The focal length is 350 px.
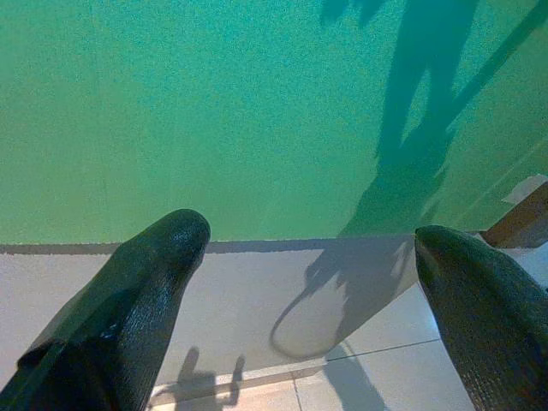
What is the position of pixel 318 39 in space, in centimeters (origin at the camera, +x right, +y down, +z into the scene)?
(2.2, -8.7, 18.2)

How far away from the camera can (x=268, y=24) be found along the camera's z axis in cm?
17.3

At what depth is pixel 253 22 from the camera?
17.1 centimetres

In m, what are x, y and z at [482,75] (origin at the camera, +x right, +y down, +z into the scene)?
(0.129, -0.081, 0.217)

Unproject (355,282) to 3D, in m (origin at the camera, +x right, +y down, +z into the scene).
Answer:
(0.104, 0.101, 0.455)

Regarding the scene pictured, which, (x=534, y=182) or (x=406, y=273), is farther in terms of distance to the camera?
(x=406, y=273)

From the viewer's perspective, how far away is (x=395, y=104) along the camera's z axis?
0.221m

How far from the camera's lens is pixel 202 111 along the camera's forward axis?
0.200 m

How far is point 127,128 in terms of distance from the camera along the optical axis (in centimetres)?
19.4

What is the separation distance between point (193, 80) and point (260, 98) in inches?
1.52

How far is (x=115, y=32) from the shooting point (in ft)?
0.524

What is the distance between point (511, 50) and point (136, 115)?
0.222 m

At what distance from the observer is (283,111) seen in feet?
0.690

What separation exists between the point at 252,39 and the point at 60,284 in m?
0.250

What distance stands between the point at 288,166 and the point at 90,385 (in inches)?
7.81

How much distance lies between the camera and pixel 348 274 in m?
0.424

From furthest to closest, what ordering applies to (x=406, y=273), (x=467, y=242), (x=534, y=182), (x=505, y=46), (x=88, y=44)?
(x=406, y=273) > (x=534, y=182) > (x=505, y=46) > (x=88, y=44) > (x=467, y=242)

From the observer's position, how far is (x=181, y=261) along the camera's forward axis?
0.081 meters

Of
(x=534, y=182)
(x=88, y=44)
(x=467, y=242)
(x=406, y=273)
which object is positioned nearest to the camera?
(x=467, y=242)

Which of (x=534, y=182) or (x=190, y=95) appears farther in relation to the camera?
(x=534, y=182)

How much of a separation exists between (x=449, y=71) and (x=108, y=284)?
0.220m

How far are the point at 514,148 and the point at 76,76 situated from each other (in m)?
0.311
